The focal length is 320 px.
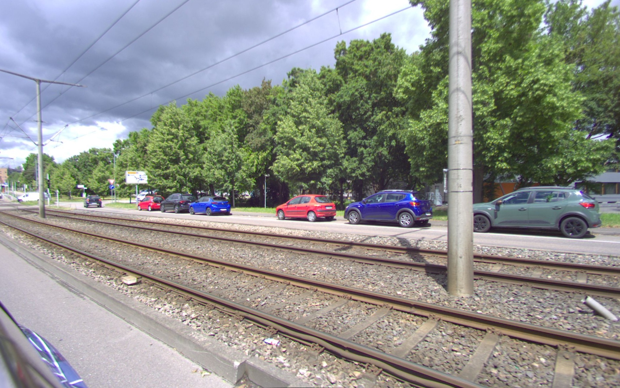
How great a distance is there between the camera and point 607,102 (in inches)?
752

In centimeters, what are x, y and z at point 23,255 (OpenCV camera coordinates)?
(-744, 162, 851)

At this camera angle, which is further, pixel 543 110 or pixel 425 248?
pixel 543 110

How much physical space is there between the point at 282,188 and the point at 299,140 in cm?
1926

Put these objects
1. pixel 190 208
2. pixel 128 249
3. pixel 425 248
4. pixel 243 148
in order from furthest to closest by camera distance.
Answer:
pixel 243 148
pixel 190 208
pixel 128 249
pixel 425 248

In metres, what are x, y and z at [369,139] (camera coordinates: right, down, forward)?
(6.38, -5.20, 32.14)

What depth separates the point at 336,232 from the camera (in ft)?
40.0

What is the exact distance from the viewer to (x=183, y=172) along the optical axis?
3342cm

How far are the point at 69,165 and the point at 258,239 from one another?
85394 mm

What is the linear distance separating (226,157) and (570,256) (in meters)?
25.1

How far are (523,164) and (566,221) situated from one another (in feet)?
14.2

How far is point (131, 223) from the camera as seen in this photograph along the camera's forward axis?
1901 cm

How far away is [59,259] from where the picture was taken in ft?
26.2

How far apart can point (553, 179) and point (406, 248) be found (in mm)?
21866

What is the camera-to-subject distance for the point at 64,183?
65610 mm

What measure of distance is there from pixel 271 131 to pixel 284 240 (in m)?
24.0

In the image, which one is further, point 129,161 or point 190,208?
point 129,161

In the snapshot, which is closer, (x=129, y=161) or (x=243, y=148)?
(x=243, y=148)

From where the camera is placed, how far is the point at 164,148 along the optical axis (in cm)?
3349

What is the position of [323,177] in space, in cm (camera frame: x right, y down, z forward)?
(124, -100, 2198)

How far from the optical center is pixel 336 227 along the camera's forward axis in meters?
14.7

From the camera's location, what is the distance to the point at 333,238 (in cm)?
1025

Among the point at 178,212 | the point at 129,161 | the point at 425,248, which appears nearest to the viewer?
the point at 425,248
